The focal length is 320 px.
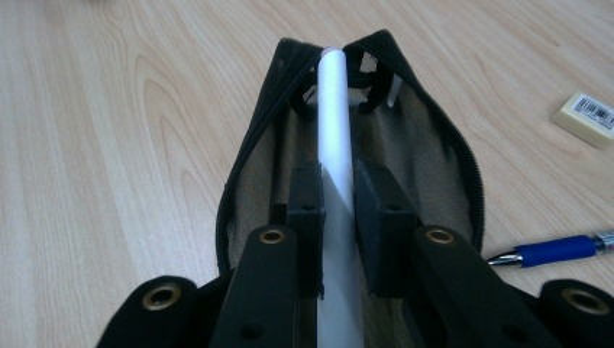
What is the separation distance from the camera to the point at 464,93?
220mm

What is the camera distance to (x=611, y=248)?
0.164 metres

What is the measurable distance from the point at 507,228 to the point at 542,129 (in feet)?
0.252

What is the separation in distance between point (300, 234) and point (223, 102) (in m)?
0.176

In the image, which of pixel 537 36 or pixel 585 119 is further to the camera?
pixel 537 36

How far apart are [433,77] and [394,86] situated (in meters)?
0.066

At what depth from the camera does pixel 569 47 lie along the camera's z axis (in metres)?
0.233

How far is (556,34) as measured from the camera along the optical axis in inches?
9.43

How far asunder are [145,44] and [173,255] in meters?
0.180

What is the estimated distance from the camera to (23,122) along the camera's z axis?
230 mm

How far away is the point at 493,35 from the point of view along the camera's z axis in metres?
0.242

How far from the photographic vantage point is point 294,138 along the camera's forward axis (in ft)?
0.688

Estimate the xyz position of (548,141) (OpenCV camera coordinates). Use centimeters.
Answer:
(15.6, -2.1, 20.1)

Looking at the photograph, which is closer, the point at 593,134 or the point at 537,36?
the point at 593,134

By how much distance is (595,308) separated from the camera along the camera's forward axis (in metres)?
0.054

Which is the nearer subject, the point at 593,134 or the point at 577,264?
the point at 577,264

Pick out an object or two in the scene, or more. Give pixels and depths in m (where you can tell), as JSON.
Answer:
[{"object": "white cylindrical marker", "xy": [335, 137]}, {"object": "open black zippered fabric pouch", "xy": [435, 167]}, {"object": "small cream eraser", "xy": [588, 116], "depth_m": 0.193}, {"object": "blue pen", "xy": [556, 248], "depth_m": 0.164}]

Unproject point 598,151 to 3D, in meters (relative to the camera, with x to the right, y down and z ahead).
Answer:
(0.184, -0.014, 0.197)
